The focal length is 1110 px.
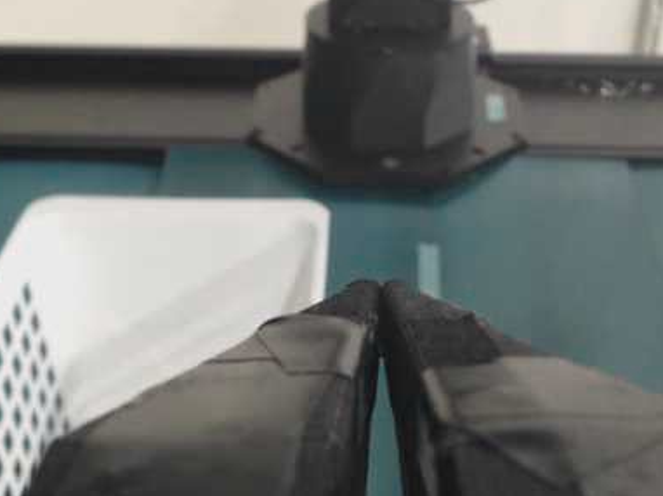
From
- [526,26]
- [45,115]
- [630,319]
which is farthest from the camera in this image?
[526,26]

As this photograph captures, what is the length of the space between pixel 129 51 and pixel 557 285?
0.421 meters

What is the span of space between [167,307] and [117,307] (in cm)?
2.3

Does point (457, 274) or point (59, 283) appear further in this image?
point (457, 274)

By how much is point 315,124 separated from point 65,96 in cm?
22.1

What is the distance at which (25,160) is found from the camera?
31.45 inches

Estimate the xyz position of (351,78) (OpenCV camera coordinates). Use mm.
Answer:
(13, -109, 716)

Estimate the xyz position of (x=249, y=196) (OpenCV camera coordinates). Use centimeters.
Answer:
(-5.3, -3.3, 71.7)

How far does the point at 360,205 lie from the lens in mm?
740

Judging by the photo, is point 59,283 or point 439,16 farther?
point 439,16

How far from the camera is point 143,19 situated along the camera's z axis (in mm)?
1326

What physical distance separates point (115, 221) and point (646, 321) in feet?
1.007

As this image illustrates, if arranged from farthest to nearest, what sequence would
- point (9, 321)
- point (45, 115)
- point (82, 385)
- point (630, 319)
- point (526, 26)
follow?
point (526, 26)
point (45, 115)
point (630, 319)
point (82, 385)
point (9, 321)

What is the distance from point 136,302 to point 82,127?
320 mm

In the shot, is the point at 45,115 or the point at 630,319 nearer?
the point at 630,319

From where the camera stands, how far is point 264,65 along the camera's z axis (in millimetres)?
890

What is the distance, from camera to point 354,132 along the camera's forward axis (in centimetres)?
73.1

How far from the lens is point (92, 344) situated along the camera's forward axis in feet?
1.756

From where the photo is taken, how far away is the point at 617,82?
876 mm

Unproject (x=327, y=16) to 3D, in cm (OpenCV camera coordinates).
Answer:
(-0.3, -15.4, 74.1)

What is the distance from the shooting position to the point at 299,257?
1.676 feet

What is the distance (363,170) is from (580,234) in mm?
146

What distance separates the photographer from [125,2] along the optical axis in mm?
1315
